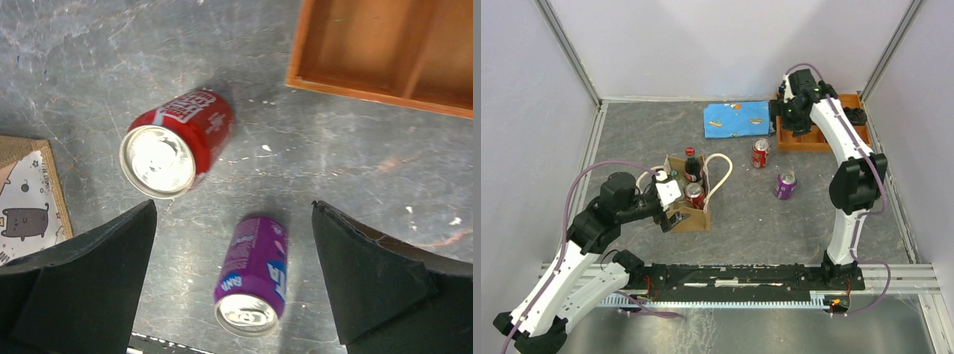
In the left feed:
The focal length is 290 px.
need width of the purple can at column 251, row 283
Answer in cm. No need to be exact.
around 6 cm
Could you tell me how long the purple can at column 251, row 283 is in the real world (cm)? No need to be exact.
around 12 cm
